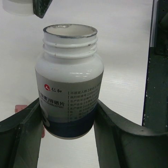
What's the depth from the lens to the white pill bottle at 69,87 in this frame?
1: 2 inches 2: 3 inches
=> 2
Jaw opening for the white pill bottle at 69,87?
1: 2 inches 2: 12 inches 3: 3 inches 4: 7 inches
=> 1
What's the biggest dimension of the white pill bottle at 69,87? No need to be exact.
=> 4 inches
